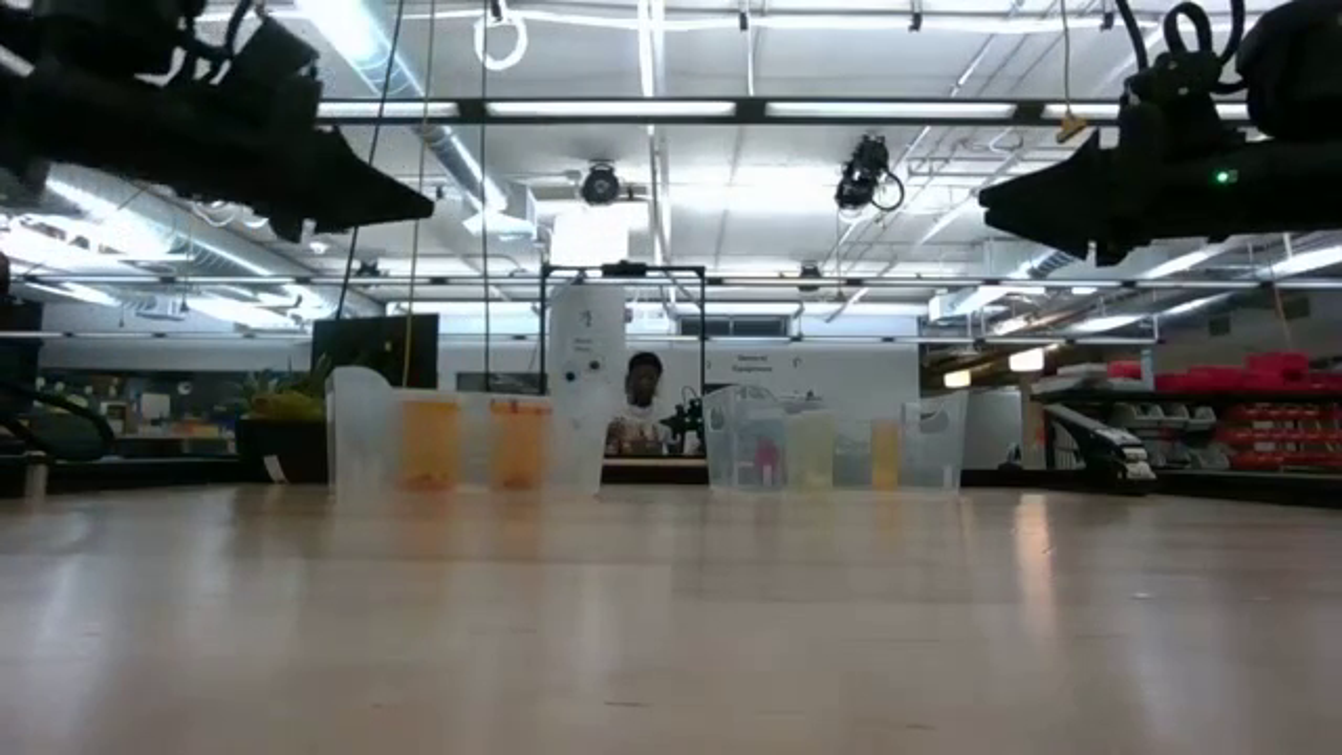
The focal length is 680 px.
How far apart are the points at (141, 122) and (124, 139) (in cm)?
1.3
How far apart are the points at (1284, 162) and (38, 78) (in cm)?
69.0
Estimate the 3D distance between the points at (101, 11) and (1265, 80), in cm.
67.5
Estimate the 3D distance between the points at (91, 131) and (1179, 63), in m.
0.62
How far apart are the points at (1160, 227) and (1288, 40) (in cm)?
12.7
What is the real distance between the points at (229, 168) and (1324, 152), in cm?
63.2
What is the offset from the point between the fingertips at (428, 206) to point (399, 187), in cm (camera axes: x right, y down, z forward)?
-1.3, -0.8, -2.0
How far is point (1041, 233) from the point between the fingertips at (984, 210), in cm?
4.8
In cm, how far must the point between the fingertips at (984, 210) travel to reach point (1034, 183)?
5.0
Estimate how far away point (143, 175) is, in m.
0.40
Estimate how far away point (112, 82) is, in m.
0.37
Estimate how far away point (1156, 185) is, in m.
0.37
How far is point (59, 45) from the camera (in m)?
0.37
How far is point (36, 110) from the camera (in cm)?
35.6
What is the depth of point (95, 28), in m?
0.37
